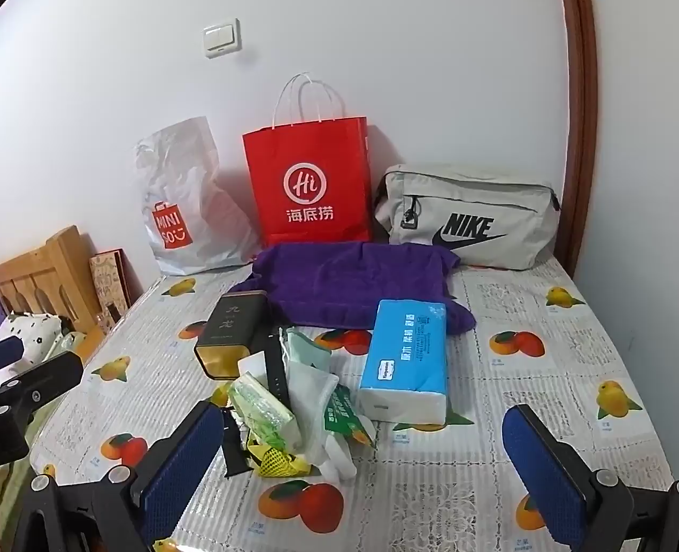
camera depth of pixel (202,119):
55.9 cm
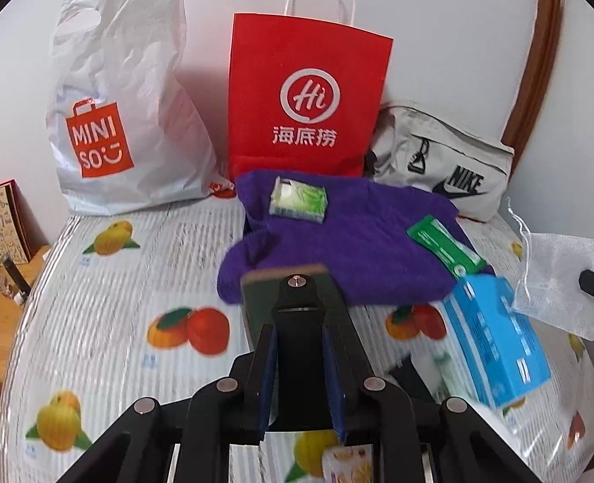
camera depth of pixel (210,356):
22.1 cm
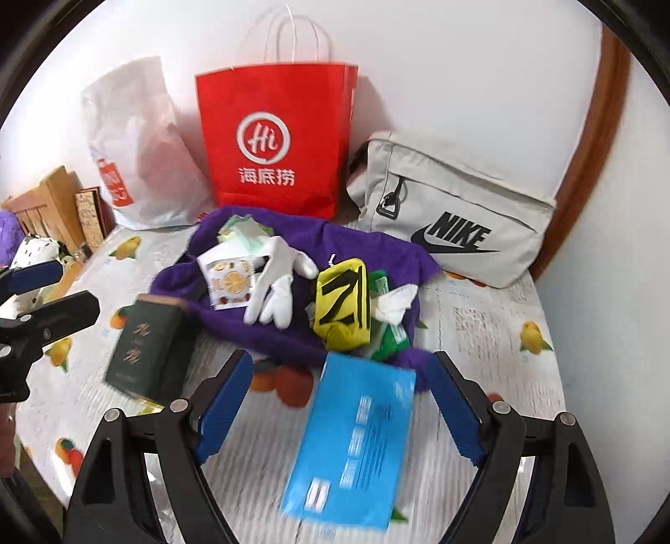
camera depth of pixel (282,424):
23.4 cm
